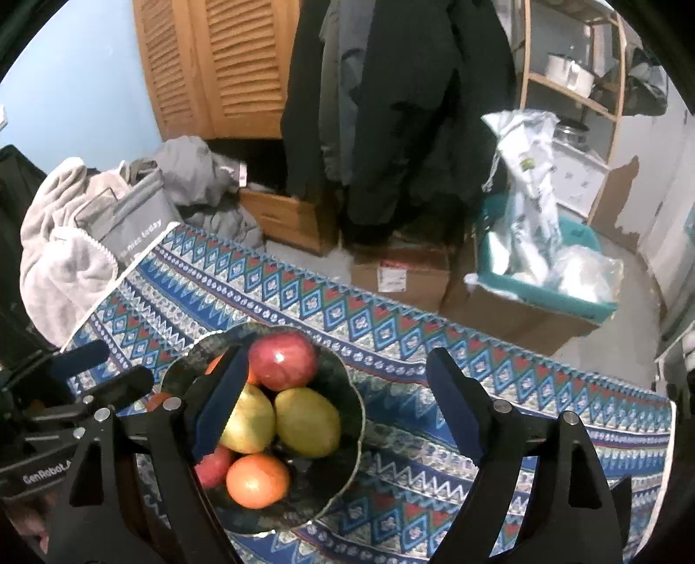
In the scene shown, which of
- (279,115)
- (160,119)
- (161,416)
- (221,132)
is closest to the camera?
(161,416)

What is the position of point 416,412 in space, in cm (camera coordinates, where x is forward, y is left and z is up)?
(24.3, -8.2, -13.6)

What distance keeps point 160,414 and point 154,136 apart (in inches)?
49.01

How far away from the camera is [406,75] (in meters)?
0.340

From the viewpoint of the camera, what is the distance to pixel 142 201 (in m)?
0.441

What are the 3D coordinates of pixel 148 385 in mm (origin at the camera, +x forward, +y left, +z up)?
(120, 110, -61)

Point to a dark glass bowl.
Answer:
(348, 391)

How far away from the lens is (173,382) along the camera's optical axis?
26.1 cm

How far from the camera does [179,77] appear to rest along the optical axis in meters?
0.595

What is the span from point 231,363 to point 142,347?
0.370 m

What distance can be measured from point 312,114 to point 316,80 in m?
0.079

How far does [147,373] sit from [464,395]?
16.0 centimetres

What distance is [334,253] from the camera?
0.960 m

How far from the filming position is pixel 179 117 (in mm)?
735

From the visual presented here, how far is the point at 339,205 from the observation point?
863 millimetres

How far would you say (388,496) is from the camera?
0.192m

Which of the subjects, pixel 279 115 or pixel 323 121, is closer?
pixel 323 121

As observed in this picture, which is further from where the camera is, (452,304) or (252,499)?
(452,304)

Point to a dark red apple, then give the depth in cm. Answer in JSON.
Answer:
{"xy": [282, 362], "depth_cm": 24.6}
